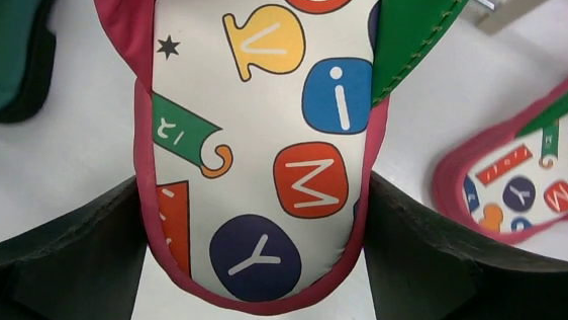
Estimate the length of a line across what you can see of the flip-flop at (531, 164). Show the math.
Physical size ≈ 8.3 cm
Endpoints: (504, 121), (566, 219)
Size in pixels = √((566 - 504)² + (219 - 121)²) = 116 px
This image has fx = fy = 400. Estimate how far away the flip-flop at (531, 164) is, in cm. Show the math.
Depth = focal length × physical size / size in pixels = 400 × 8.3 / 116 = 28.6 cm
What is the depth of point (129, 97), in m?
0.34
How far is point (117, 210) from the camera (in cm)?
10.9
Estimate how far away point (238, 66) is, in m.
0.11
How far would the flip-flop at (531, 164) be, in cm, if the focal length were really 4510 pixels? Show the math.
Depth = focal length × physical size / size in pixels = 4510 × 8.3 / 116 = 322.7 cm
